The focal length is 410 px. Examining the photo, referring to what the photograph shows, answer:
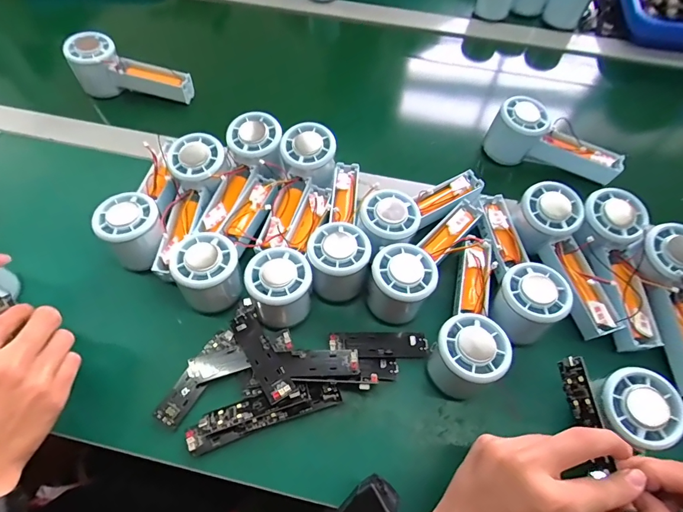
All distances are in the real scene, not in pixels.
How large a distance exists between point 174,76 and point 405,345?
1.456 ft

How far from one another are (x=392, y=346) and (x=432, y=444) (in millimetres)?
89

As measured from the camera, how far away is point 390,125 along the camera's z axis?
3.947 feet

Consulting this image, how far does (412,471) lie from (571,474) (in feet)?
0.418

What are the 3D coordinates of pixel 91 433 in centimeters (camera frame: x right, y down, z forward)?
(-21.1, 15.0, 34.3)

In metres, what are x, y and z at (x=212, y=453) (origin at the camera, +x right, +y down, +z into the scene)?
(-0.106, 0.163, 0.336)

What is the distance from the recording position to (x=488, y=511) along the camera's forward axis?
25.0cm

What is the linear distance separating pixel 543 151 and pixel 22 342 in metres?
0.545

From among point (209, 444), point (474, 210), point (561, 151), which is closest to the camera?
point (209, 444)

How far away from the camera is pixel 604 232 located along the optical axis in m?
0.390

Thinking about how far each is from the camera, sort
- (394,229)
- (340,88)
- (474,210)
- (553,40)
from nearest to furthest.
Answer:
1. (394,229)
2. (474,210)
3. (553,40)
4. (340,88)

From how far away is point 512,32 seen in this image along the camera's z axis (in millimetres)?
732

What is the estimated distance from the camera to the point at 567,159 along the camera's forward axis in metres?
0.492

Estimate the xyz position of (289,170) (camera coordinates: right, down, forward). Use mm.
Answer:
(-56, -91, 433)

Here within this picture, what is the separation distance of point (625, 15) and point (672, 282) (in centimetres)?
45.9

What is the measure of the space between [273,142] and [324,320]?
0.638ft

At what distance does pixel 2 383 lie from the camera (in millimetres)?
276

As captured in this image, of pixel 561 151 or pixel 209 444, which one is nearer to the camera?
pixel 209 444

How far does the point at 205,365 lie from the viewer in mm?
365

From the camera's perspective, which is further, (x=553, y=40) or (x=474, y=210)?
(x=553, y=40)

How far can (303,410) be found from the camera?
34.7 cm

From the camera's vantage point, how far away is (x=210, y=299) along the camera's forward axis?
39.3cm

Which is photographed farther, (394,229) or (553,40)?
(553,40)
